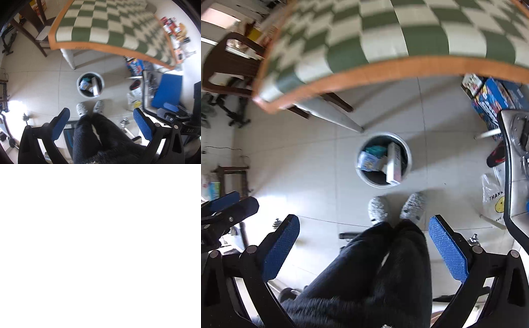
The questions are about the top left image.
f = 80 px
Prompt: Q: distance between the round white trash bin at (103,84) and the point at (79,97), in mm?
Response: Roughly 383mm

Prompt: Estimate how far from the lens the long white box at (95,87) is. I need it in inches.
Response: Roughly 27.6in

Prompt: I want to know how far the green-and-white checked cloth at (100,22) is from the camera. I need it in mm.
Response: Roughly 251mm

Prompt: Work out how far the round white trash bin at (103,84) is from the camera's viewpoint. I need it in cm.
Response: Roughly 72.9cm

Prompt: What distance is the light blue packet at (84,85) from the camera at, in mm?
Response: Roughly 649mm

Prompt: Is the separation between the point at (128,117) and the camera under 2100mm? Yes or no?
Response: Yes

